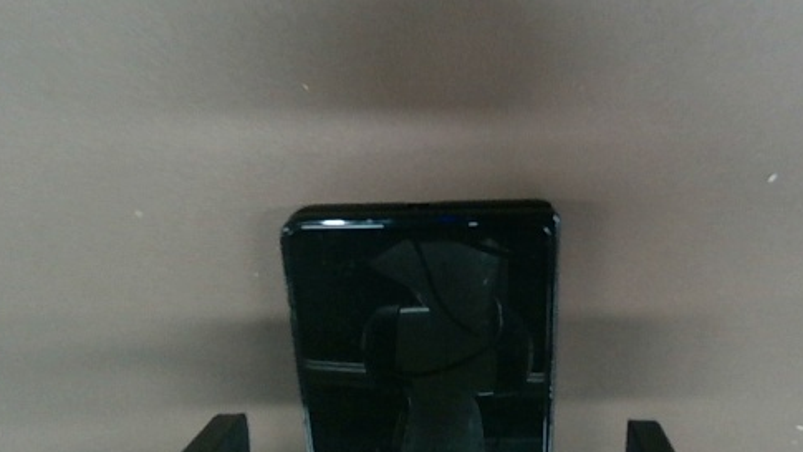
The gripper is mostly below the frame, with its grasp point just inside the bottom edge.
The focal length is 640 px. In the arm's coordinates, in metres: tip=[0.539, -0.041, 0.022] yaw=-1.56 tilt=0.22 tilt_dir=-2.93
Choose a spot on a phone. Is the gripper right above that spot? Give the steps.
Phone: at (424, 302)
Spot straight below the gripper: (443, 403)
Offset right in the image ~ -0.004 m
Offset up in the image ~ 0.031 m
Image right, in the arm's axes = (cos(yaw), sin(yaw)) = (cos(-1.56), sin(-1.56)) = (0.011, -1.000)
Image up, in the arm's axes = (-sin(yaw), cos(yaw)) = (1.000, 0.011)
Move = offset right * image right + offset up * image up = -0.004 * (0.011, -1.000) + 0.031 * (1.000, 0.011) = (0.031, 0.004) m
New position = tip + move = (0.539, -0.041) + (0.031, 0.004) = (0.570, -0.037) m
Length of the move = sqrt(0.031**2 + 0.004**2) = 0.031 m
Lined up (within 0.02 m)? 0.031 >= 0.02, so no
